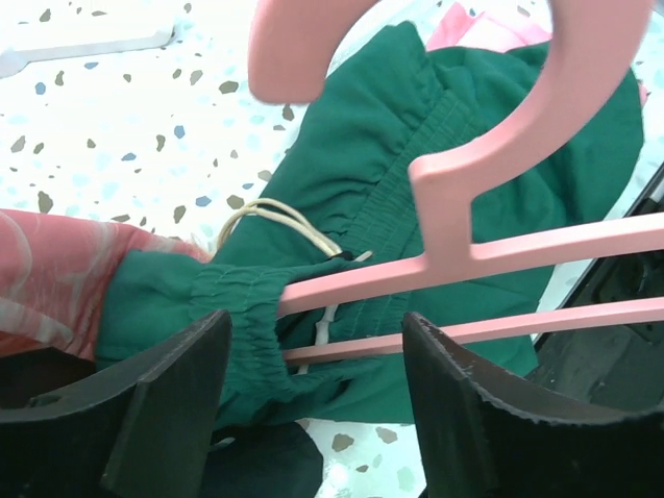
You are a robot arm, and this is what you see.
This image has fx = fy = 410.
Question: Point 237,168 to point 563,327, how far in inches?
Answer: 12.8 inches

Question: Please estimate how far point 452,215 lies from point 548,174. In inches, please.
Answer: 11.1 inches

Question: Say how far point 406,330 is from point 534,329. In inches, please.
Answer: 4.8 inches

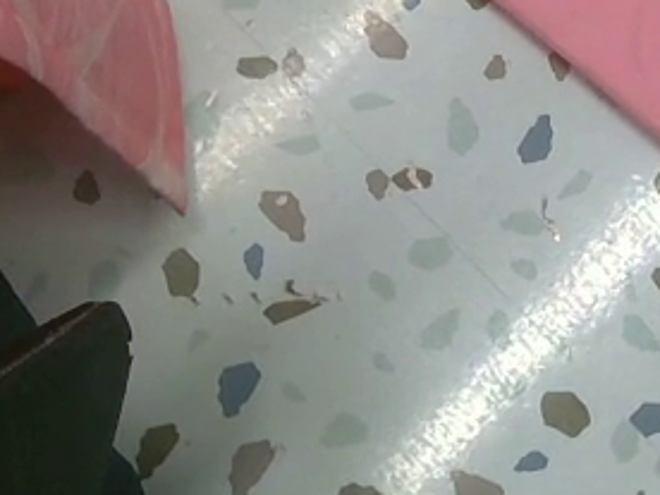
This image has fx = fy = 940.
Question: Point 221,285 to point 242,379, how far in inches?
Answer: 1.3 inches

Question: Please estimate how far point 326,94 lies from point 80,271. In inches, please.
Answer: 4.0 inches

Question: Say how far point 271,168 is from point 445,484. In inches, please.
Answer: 4.9 inches

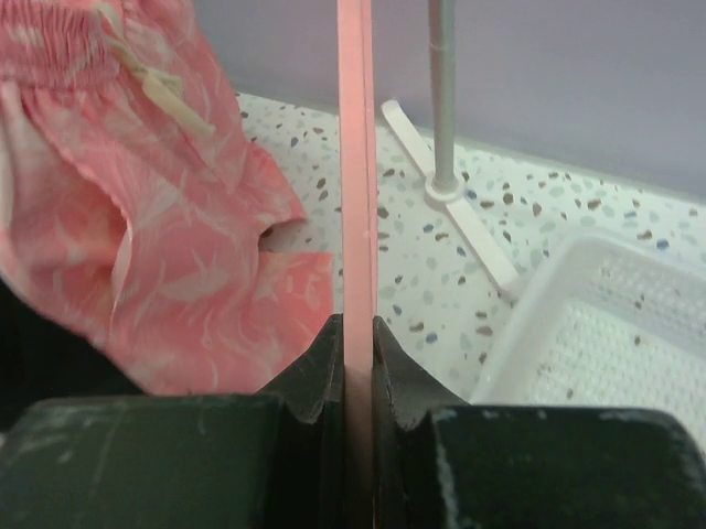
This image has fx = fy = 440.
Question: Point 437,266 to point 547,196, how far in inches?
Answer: 7.3 inches

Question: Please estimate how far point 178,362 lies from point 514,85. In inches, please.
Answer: 20.8 inches

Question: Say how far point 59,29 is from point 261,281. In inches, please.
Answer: 16.0 inches

